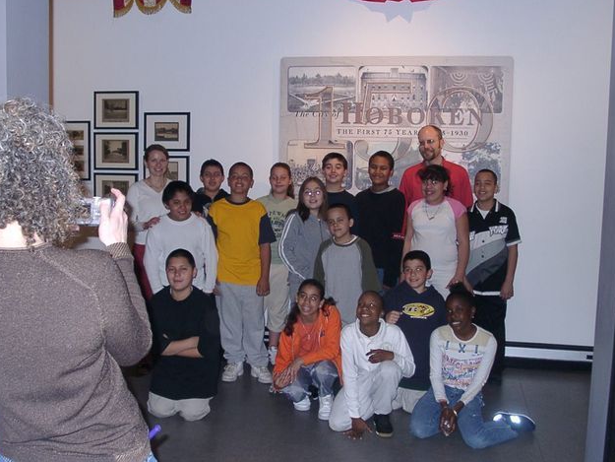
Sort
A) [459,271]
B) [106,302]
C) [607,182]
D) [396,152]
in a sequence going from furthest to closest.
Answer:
[396,152]
[459,271]
[607,182]
[106,302]

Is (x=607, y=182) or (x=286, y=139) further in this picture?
(x=286, y=139)

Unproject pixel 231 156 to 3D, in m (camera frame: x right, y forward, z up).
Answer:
(-0.62, 5.51, 0.61)

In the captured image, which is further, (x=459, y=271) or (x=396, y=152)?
(x=396, y=152)

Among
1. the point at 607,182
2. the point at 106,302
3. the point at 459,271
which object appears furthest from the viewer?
the point at 459,271

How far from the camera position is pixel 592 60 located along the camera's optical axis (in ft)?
16.7

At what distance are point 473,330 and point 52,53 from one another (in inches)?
160

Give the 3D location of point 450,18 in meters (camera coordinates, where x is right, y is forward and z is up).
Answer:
(1.08, 5.22, 1.62)

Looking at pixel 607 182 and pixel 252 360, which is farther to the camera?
pixel 252 360

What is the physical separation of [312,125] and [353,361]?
2.26 metres

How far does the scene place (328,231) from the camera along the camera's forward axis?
457 centimetres

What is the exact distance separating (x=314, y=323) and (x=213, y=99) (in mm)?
2288

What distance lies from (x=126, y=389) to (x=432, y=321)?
2.99 m

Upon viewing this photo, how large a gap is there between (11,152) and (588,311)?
16.1 feet

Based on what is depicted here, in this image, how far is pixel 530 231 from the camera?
5.25 metres

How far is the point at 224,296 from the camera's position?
4.69 metres

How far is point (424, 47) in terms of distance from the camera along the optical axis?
5275 millimetres

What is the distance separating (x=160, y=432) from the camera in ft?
11.9

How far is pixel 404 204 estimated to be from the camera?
4748mm

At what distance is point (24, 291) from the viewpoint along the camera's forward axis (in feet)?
3.80

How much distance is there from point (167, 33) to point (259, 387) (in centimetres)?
294

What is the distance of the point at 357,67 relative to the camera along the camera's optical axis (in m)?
5.33

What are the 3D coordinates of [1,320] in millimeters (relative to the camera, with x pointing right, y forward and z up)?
(-531, 1161, -155)
